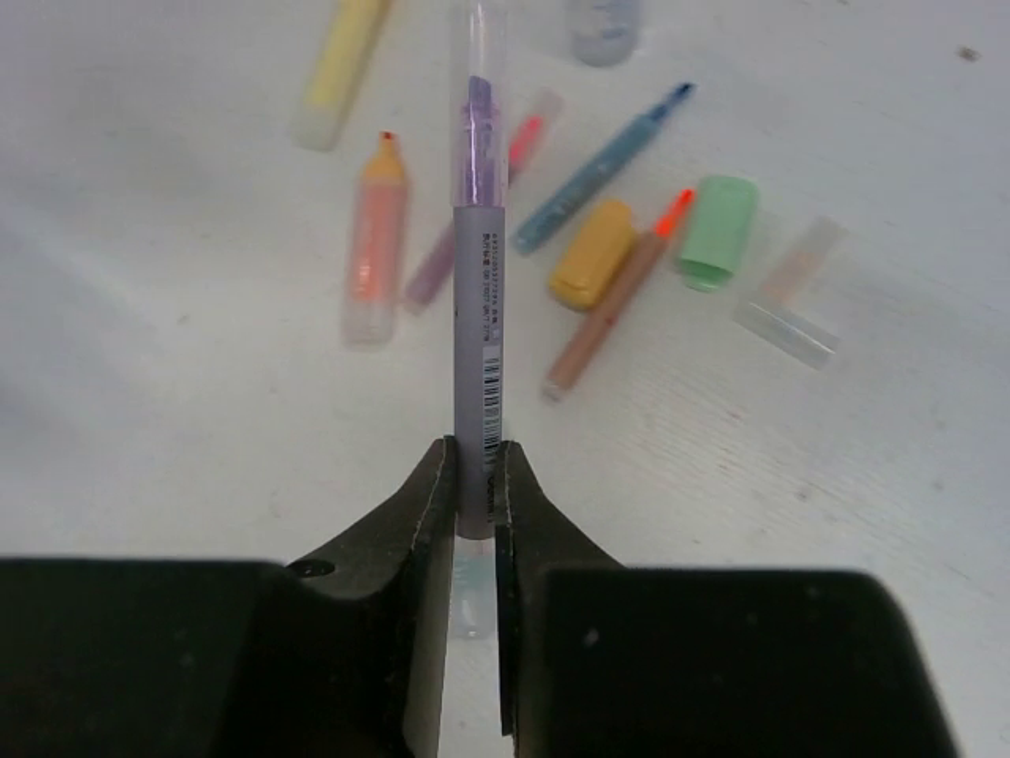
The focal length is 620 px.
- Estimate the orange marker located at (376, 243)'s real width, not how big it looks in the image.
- 23 mm.
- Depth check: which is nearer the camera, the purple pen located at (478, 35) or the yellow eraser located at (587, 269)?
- The yellow eraser.
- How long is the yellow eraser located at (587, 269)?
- 48 mm.
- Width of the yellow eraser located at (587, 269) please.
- 22 mm.
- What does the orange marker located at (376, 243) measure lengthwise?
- 105 mm.
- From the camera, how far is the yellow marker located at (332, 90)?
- 305 mm.
